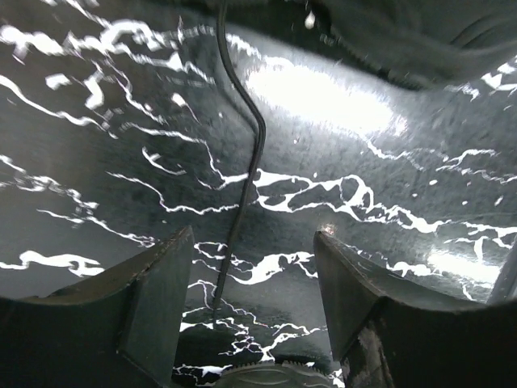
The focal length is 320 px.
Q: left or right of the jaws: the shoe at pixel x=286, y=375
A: right
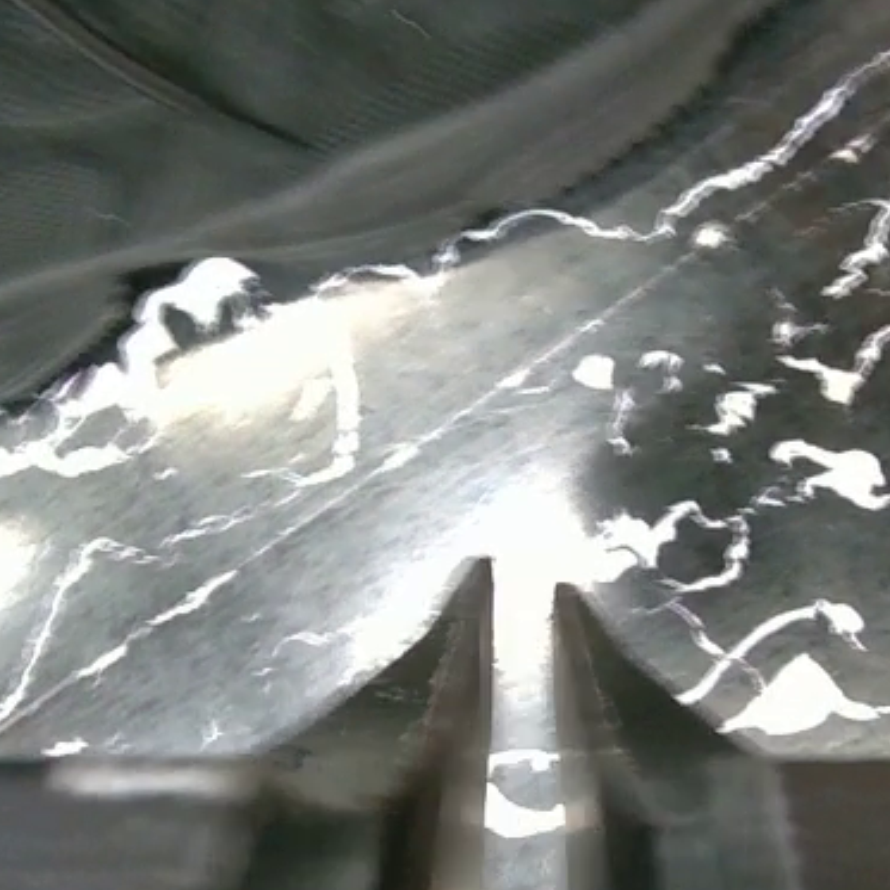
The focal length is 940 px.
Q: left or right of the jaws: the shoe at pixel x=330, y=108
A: left
